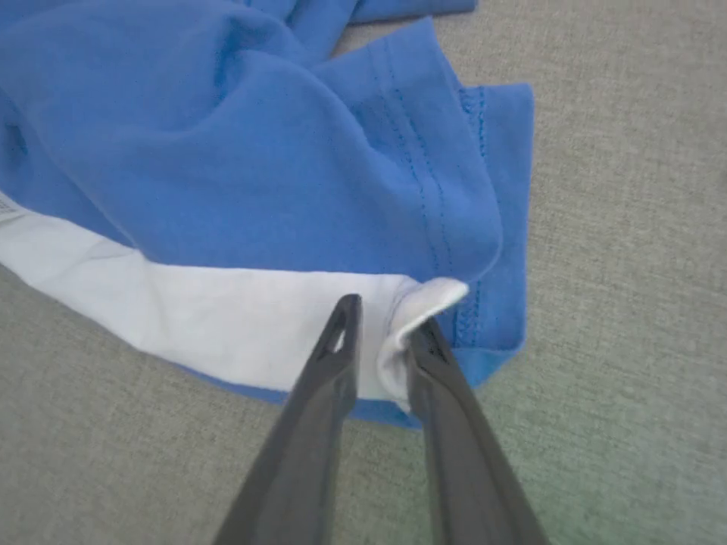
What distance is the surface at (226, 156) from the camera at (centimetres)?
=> 11.0 centimetres
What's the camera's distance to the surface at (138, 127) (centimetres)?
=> 11.8 centimetres
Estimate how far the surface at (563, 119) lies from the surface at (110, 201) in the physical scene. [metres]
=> 0.152 metres
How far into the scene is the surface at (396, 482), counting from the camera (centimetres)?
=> 10.3 centimetres
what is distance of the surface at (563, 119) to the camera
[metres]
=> 0.128 metres
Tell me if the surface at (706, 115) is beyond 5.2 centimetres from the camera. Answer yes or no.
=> yes
